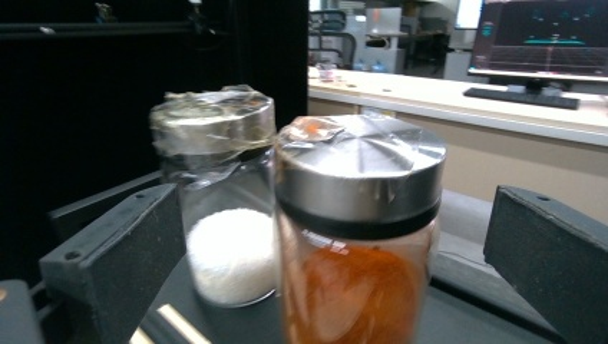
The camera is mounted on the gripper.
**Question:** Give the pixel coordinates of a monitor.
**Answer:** x=539, y=35

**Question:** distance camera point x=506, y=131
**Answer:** Estimated at 4.2 feet.

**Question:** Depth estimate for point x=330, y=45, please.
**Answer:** 8.5 feet from the camera.

